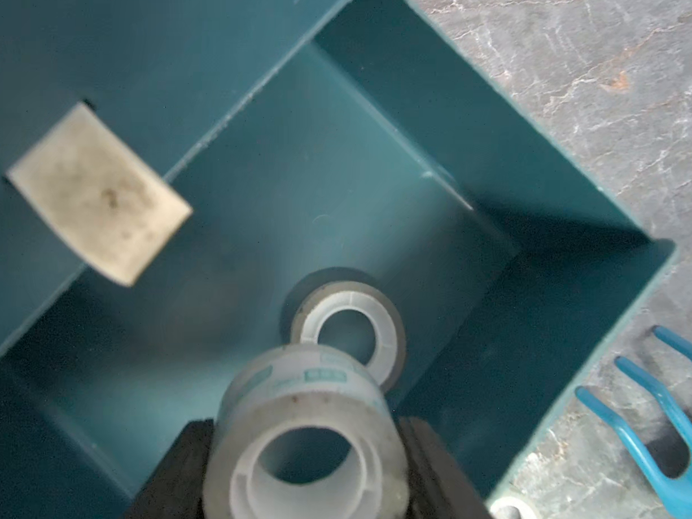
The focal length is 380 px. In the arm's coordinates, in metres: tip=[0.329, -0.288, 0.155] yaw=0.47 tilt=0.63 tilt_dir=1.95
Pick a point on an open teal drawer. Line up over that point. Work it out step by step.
Open teal drawer: pixel (542, 171)
Spot straight below the gripper: (281, 351)
Error right in the picture ≈ 0.086 m
Error up in the picture ≈ 0.073 m
Picture right, in the arm's axes = (cos(yaw), sin(yaw)) = (cos(0.47), sin(0.47)) = (0.892, 0.453)
Picture up, in the arm's axes = (-sin(yaw), cos(yaw)) = (-0.453, 0.892)
Move = error right × picture right + error up × picture up = 0.086 × (0.892, 0.453) + 0.073 × (-0.453, 0.892) = (0.044, 0.104) m
New position = tip + move = (0.329, -0.288) + (0.044, 0.104) = (0.373, -0.184) m
Length of the move = √(0.044² + 0.104²) = 0.113 m
Lined up to begin with (within 0.02 m)? 0.113 ≥ 0.02, so no
